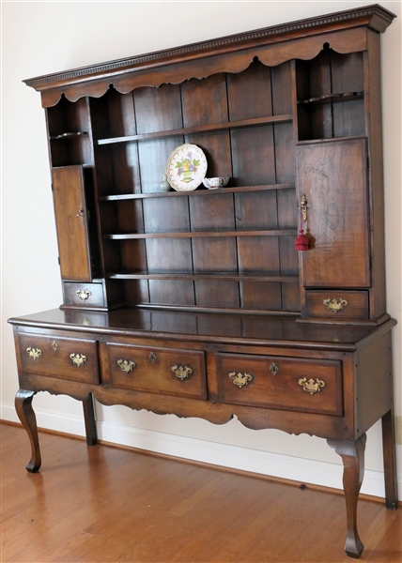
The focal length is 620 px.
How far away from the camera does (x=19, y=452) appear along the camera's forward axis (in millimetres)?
3549

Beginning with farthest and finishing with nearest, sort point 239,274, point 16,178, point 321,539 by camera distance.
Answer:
point 16,178 → point 239,274 → point 321,539

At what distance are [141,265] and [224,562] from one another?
150 centimetres

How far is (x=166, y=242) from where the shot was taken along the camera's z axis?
3.14 metres

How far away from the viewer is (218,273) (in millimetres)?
2996

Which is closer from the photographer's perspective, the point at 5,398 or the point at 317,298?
the point at 317,298

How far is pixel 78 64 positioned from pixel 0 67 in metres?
0.62

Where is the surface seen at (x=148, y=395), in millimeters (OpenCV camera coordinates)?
(-228, 500, 2732)

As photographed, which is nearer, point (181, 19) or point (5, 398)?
point (181, 19)

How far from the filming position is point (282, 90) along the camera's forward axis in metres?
2.70

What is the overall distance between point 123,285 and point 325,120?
1362 millimetres

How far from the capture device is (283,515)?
8.72ft

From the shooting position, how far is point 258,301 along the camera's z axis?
289 cm

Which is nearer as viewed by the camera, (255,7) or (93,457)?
(255,7)

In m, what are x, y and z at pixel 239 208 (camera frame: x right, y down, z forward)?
(0.18, -0.34, 2.91)

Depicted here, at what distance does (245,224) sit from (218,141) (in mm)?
408

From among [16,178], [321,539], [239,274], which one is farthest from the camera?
[16,178]

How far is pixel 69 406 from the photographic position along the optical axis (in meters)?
3.76

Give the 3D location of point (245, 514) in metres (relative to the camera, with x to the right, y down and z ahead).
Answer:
(0.19, 1.01, 2.69)

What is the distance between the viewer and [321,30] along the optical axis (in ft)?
7.81

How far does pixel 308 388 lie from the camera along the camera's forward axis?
2307 mm

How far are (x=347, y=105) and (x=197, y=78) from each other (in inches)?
25.9

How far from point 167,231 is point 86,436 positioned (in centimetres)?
133
